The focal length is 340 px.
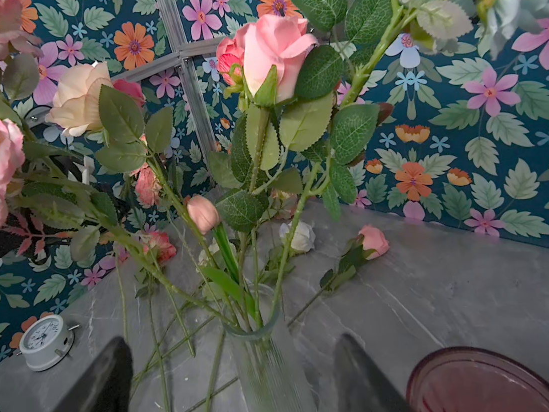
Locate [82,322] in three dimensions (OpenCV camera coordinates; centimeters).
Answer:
(-41.1, 23.1, 69.2)

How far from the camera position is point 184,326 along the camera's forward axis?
63.2 cm

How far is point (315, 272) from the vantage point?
70.0cm

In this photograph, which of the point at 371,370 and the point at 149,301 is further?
the point at 149,301

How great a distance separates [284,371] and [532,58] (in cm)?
52.5

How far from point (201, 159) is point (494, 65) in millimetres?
773

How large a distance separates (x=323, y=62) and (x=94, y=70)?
0.759 ft

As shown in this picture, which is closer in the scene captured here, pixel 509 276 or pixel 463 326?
pixel 463 326

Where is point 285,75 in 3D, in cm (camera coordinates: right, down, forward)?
(0.6, -8.1, 21.7)

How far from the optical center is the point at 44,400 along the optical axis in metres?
0.569

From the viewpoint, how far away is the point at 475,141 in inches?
24.65

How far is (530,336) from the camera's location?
0.543 metres

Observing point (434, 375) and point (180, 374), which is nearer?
point (434, 375)

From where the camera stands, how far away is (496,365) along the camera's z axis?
0.985 feet

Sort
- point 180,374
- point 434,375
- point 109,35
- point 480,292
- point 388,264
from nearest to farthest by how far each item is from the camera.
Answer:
1. point 434,375
2. point 180,374
3. point 480,292
4. point 388,264
5. point 109,35

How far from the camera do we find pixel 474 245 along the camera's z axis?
2.270 ft

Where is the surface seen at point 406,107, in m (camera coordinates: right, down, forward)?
(0.238, -0.175, 0.658)

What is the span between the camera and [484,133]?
612 mm

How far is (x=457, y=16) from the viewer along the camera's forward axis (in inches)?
7.25

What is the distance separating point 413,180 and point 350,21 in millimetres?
543

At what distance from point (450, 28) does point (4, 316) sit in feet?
3.014

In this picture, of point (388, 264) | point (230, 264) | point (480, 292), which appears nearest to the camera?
point (230, 264)

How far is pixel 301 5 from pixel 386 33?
59mm
